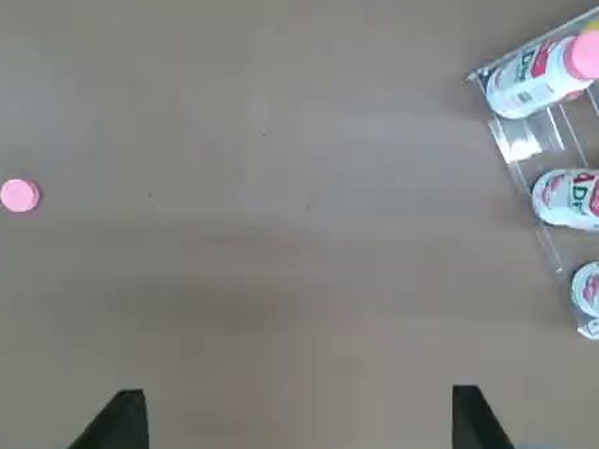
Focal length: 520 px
What lateral and vertical jog brings the TCP onto the line toward the round pink cap at <591, 52>? Answer in m. Answer in a sentence.
Adjust 0.222 metres to the right and 0.151 metres up.
Robot: what's my move to the bottle at <550, 71> in my own frame, on all axes? Answer in m. Reply in plain English.
Looks like 0.202 metres to the right, 0.141 metres up and 0.328 metres forward.
Given the gripper's current pointing direction, how far ahead of the fingertips is the round pink cap at <591, 52>? Answer in m. Tell me briefly.
0.293 metres or so.
